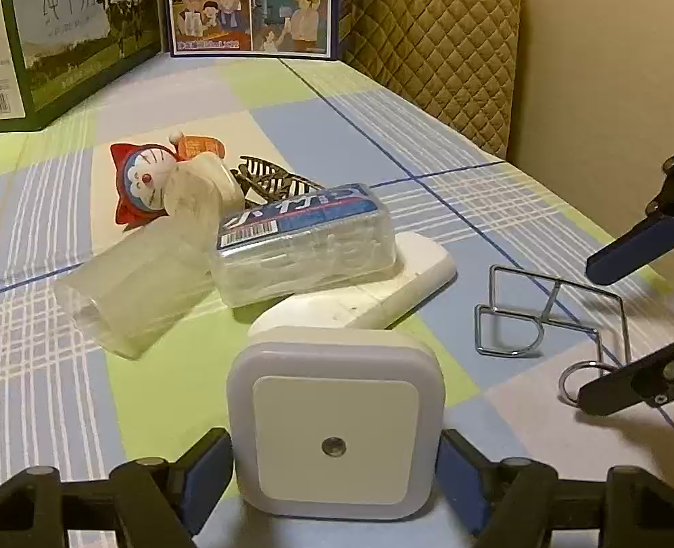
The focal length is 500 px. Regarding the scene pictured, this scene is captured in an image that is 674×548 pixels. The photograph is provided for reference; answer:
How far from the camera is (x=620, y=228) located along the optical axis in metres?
0.79

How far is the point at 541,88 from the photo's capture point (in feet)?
2.81

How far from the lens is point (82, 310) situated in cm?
23.1

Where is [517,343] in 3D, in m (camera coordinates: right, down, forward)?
(0.087, 0.032, 0.230)

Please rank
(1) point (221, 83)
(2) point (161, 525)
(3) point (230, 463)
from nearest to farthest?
(2) point (161, 525)
(3) point (230, 463)
(1) point (221, 83)

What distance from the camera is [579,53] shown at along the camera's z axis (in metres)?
0.75

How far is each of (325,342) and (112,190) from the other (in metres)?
0.28

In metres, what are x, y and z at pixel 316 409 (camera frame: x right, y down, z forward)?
(-0.005, 0.036, 0.131)

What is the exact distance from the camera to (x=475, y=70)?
78.4 centimetres

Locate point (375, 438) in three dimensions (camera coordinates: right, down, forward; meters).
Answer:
(0.011, 0.045, 0.133)

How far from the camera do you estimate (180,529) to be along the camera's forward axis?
7.1 centimetres

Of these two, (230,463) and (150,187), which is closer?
(230,463)

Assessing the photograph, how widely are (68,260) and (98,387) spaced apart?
0.355ft

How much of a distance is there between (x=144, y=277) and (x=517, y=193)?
0.832 feet

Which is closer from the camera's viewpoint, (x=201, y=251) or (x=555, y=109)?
(x=201, y=251)

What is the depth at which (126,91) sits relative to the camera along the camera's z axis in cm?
50.7

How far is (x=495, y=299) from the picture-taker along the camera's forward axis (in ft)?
0.83

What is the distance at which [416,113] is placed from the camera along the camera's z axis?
45.2cm

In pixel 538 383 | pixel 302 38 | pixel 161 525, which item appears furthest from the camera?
pixel 302 38

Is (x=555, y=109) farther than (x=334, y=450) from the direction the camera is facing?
Yes

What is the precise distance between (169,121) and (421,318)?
12.55 inches

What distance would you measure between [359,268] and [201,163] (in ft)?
0.38

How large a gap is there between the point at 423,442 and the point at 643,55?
0.79 m
